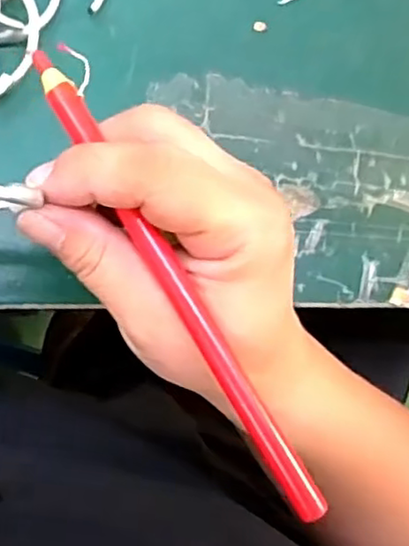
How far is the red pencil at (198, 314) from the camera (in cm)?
19.9
